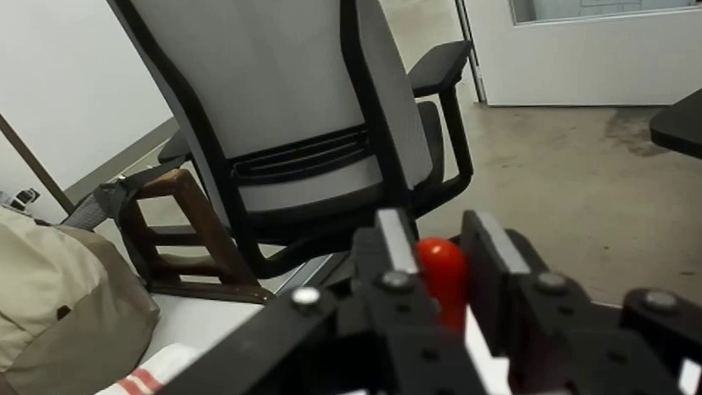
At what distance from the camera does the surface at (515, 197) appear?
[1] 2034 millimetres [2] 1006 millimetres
[1]

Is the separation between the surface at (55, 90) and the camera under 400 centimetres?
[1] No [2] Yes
[2]

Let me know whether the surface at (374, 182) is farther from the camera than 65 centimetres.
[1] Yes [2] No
[1]

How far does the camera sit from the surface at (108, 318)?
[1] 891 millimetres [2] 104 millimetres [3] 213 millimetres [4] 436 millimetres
[1]

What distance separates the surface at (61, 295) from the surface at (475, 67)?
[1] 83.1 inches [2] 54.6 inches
[1]

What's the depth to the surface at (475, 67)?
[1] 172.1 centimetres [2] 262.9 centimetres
[2]

